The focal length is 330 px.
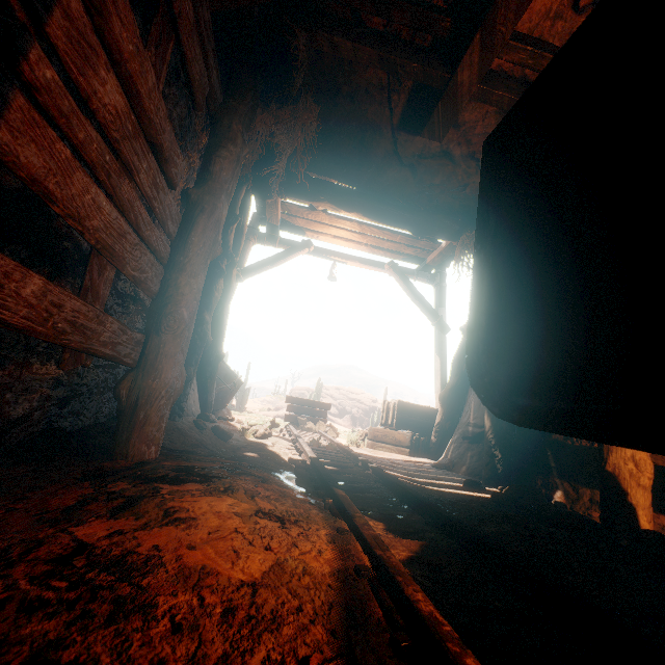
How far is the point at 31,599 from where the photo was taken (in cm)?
90

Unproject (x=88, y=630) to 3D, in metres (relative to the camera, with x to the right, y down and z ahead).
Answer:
(-0.60, 0.73, 0.81)

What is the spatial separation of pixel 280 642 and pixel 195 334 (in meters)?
3.95

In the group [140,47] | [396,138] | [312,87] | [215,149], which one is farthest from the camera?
[396,138]

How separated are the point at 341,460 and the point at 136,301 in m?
3.09

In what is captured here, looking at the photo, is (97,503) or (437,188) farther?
(437,188)

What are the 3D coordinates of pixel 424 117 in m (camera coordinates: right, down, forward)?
(1.12, -2.62, 4.07)

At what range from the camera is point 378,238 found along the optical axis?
7441 mm

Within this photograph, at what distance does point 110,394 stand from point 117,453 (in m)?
1.33

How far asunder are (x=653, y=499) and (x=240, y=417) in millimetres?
17094

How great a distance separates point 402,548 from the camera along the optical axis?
173 cm

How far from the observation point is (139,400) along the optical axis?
2.38 metres

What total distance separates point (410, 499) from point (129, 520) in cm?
209

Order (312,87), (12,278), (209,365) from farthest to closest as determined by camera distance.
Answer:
(209,365), (312,87), (12,278)

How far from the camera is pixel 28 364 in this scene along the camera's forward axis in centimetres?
232

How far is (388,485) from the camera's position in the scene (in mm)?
3223

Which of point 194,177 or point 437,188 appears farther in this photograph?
point 437,188

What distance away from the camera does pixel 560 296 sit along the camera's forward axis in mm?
583

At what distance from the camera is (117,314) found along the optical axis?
324 cm

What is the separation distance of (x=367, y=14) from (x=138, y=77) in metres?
2.62

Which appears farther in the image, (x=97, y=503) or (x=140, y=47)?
(x=140, y=47)

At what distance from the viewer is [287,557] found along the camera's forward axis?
132 cm

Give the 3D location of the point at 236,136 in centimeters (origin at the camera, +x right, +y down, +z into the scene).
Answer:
(-86, -176, 298)
